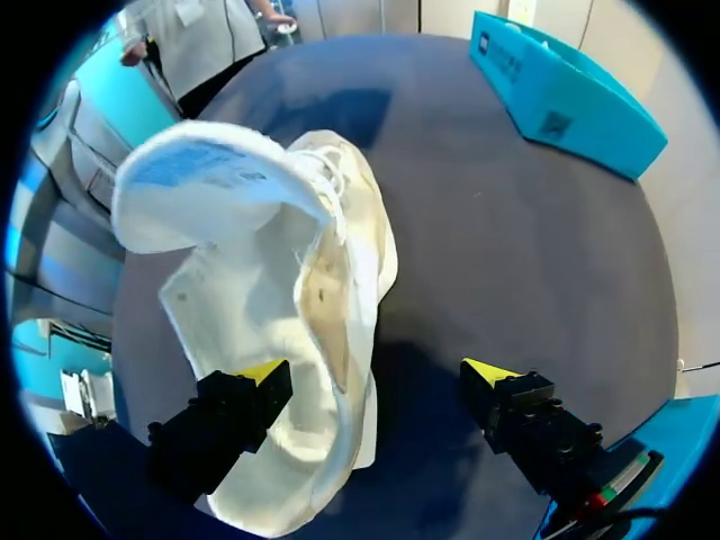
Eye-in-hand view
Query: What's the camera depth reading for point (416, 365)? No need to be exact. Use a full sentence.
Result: The depth of point (416, 365) is 7 inches.
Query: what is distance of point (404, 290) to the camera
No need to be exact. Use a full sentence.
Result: Looking through the camera, point (404, 290) is about 7 inches away.
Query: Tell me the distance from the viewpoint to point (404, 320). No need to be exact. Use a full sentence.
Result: In this image, the depth of point (404, 320) is roughly 7 inches.
